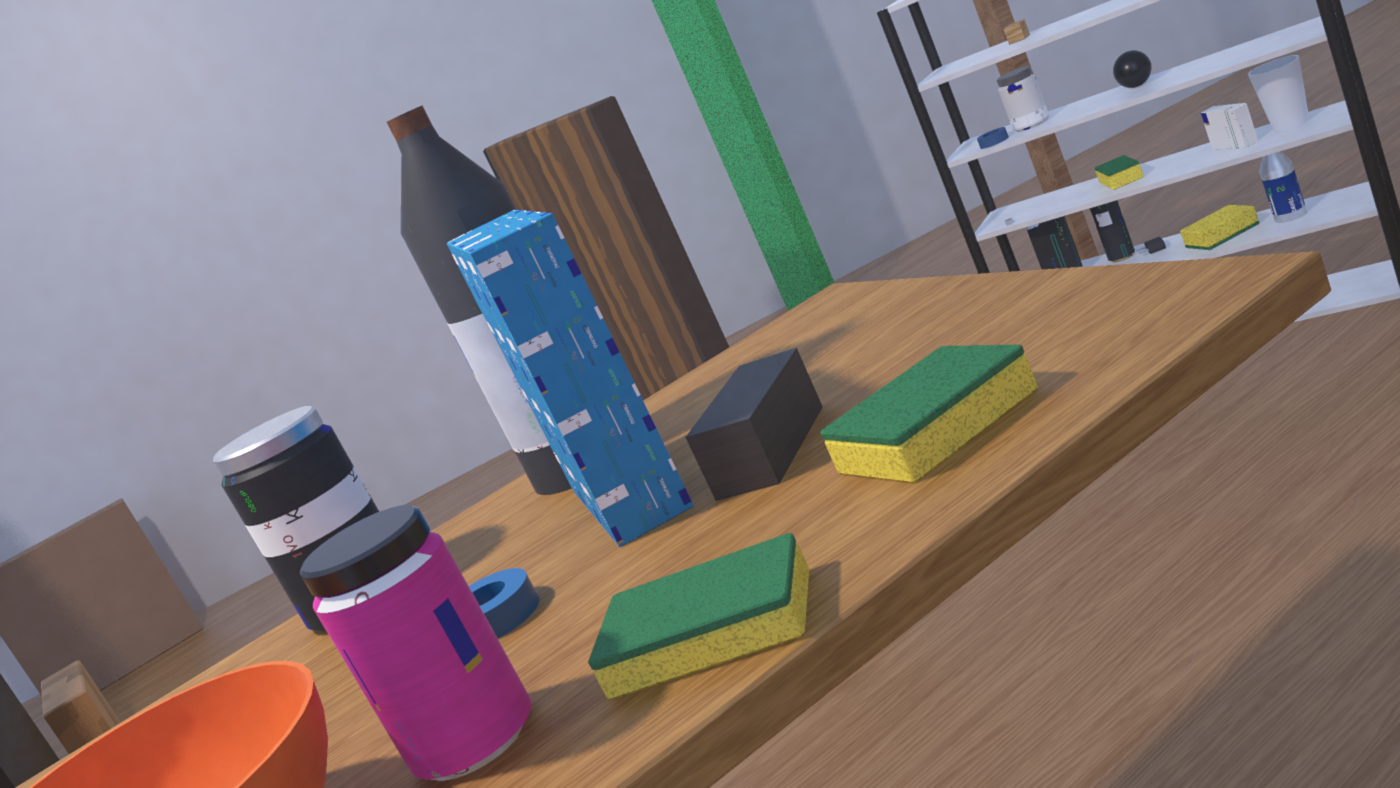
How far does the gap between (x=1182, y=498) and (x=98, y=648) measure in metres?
2.78

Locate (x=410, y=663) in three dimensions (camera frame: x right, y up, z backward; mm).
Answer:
(-139, -130, -599)

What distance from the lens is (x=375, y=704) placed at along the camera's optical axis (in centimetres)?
61.6

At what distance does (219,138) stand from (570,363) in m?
2.99

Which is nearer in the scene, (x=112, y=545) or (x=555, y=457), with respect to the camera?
(x=555, y=457)

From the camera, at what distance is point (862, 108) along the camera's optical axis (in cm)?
390.4

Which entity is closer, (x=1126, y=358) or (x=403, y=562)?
(x=403, y=562)

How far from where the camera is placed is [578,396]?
0.80 metres

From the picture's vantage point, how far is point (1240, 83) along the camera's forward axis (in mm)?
4058

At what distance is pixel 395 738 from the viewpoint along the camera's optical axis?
2.040 feet

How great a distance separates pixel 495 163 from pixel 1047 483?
1.96 meters

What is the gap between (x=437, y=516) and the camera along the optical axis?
345.5 centimetres

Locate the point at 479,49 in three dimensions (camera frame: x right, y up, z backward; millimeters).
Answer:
(-633, 988, -3569)

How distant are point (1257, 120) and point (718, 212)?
1.58m

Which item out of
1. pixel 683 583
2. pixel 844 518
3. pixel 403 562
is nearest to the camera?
pixel 403 562

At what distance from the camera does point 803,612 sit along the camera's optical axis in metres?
0.62

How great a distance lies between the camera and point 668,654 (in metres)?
0.61

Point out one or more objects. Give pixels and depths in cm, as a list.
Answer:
- box (571,372): 79.1 cm
- jar (417,643): 59.9 cm
